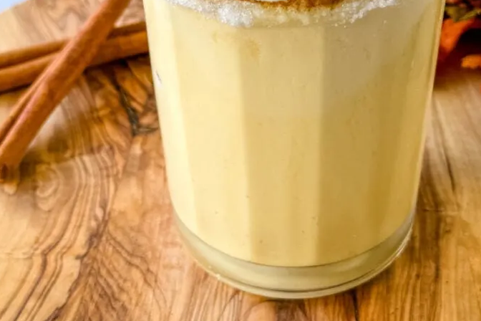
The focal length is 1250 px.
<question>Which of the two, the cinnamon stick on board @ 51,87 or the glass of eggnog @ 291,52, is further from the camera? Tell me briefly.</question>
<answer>the cinnamon stick on board</answer>
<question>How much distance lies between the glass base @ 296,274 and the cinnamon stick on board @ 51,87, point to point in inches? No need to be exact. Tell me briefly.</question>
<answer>Looks like 4 inches.</answer>
